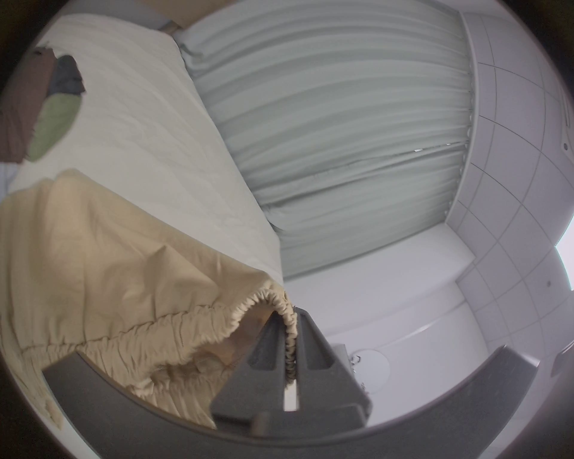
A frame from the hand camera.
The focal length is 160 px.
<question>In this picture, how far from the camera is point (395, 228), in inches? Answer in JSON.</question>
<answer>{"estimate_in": 69.3}</answer>
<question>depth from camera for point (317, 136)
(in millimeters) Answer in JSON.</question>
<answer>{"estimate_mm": 1020}</answer>
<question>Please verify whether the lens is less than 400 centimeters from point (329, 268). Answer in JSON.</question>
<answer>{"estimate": true}</answer>
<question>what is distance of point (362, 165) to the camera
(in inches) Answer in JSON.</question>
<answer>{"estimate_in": 45.7}</answer>
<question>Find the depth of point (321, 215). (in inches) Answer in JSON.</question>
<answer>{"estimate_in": 59.0}</answer>
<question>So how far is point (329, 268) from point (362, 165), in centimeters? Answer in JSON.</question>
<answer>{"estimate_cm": 144.1}</answer>
